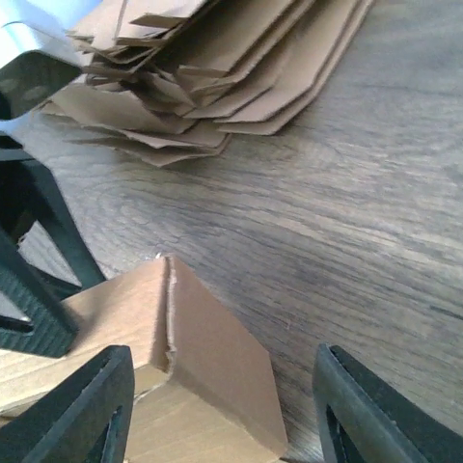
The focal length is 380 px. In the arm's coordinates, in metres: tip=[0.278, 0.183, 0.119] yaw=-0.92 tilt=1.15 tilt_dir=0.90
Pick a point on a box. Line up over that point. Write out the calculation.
Box: pixel (206, 402)
Going straight down, the gripper lands at: (337, 432)
Offset right in the picture: about -0.027 m
Offset up in the picture: about 0.002 m
Picture right, in the arm's axes = (cos(yaw), sin(yaw)) = (cos(-0.92), sin(-0.92)) = (0.606, -0.796)
Picture up, in the arm's axes = (-sin(yaw), cos(yaw)) = (0.796, 0.606)
Move = offset right * picture right + offset up * picture up = -0.027 * (0.606, -0.796) + 0.002 * (0.796, 0.606) = (-0.015, 0.023) m
Goal = tip + move = (0.278, 0.183) + (-0.015, 0.023) = (0.263, 0.206) m
Length of the move = sqrt((-0.015)^2 + 0.023^2) = 0.027 m
Lined up before the move (within 0.02 m)? 0.027 >= 0.02, so no
